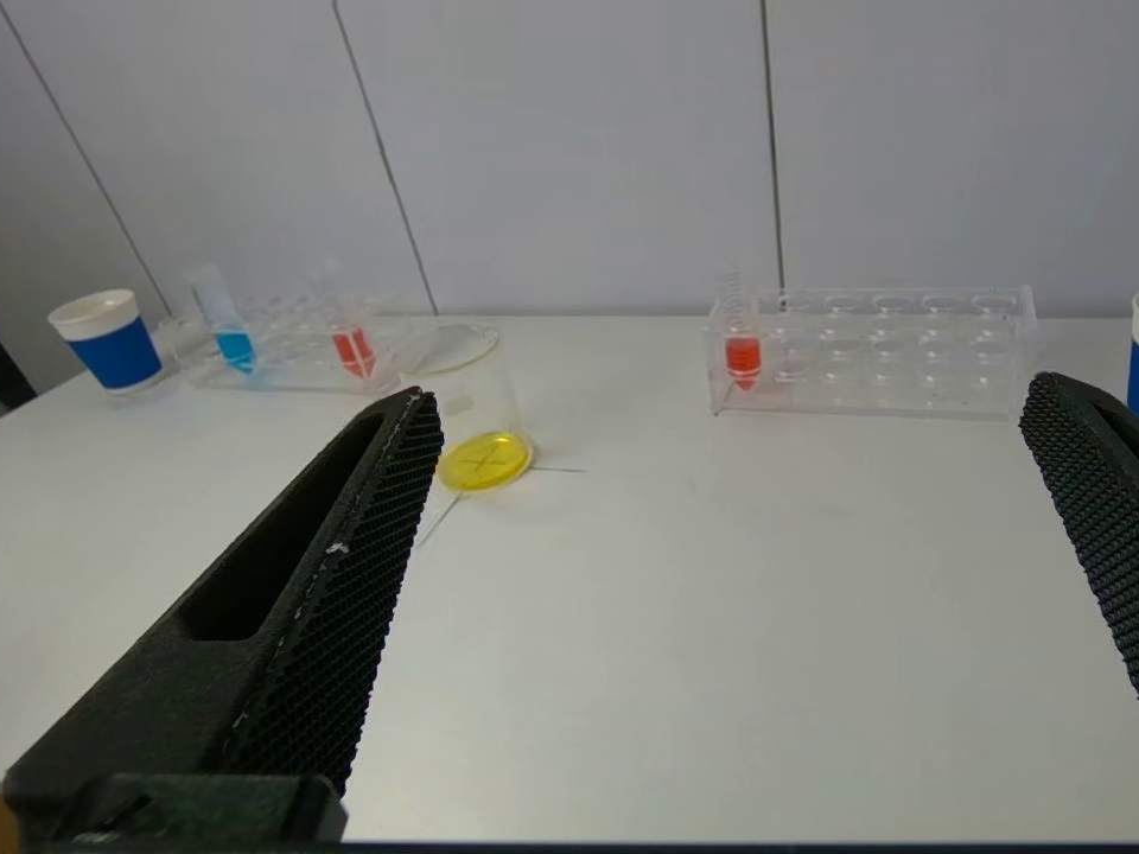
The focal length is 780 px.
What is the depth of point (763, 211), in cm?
70.9
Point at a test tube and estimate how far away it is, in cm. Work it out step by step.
Position in the image: (210, 292)
Endpoints: (199, 267), (248, 374)
Apparent span = sqrt((248 - 199)^2 + (374 - 267)^2) = 118 px
Real span ≈ 11.0 cm
Distance from the camera = focal length * real span / apparent span = 780 * 11.0 / 118 = 72.7 cm
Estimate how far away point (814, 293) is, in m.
0.735
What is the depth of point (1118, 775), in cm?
33.4
